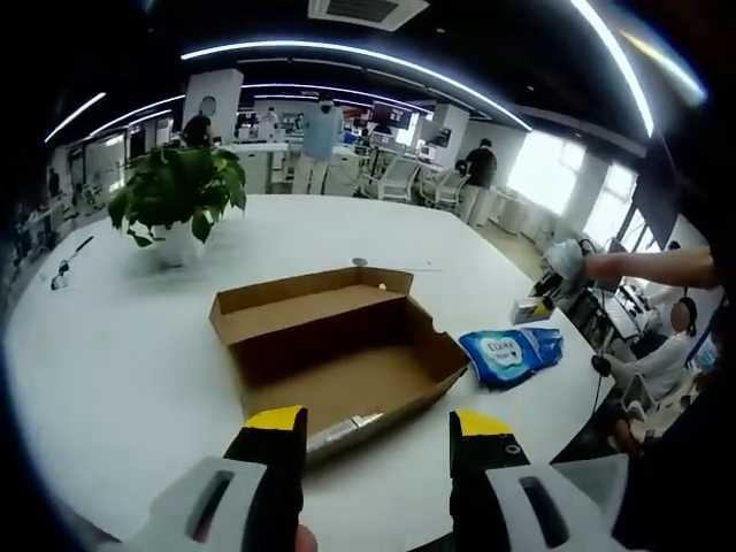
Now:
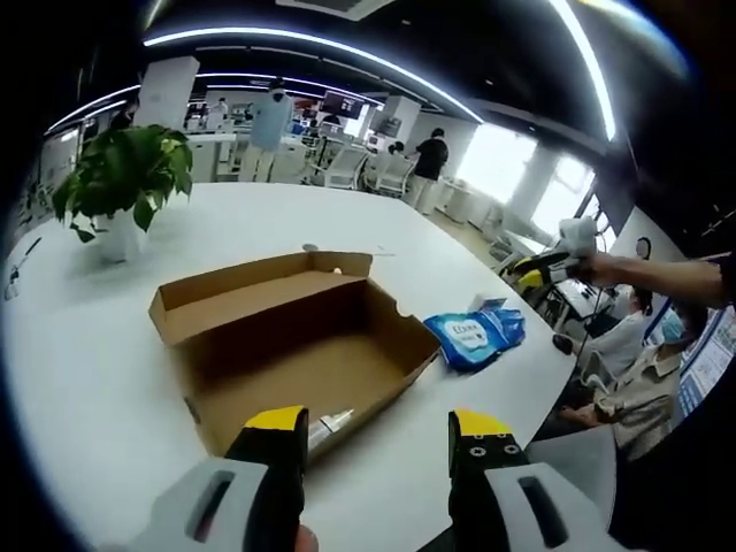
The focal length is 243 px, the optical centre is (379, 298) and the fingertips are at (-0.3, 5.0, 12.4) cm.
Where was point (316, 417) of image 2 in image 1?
[346, 417]
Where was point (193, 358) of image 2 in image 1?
[247, 359]
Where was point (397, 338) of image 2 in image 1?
[432, 352]
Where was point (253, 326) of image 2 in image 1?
[304, 333]
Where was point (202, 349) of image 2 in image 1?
[256, 351]
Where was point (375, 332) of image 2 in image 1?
[414, 346]
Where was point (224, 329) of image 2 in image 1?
[278, 334]
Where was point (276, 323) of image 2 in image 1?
[325, 332]
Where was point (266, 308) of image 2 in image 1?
[316, 318]
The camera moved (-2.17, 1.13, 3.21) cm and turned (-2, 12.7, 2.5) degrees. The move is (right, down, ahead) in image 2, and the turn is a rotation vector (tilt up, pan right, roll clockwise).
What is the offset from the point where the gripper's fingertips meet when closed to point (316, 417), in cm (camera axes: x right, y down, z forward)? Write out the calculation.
In image 1: (346, 417)
Lens distortion: too large to triangulate
Depth ≈ 25.9 cm
Right of the camera ≈ -7.5 cm
Down from the camera ≈ 14.2 cm
From the fingertips = (right, down, depth) − fingertips = (-7.5, 14.2, 25.9) − (-0.3, 5.0, 12.4) = (-7.2, 9.2, 13.5) cm
Between the fingers? no
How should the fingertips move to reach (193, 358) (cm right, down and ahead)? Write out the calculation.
In image 1: (247, 359)
Lens distortion: too large to triangulate
Depth ≈ 20.0 cm
Right of the camera ≈ -20.0 cm
Down from the camera ≈ 6.4 cm
From the fingertips = (right, down, depth) − fingertips = (-20.0, 6.4, 20.0) − (-0.3, 5.0, 12.4) = (-19.7, 1.4, 7.6) cm
Between the fingers? no
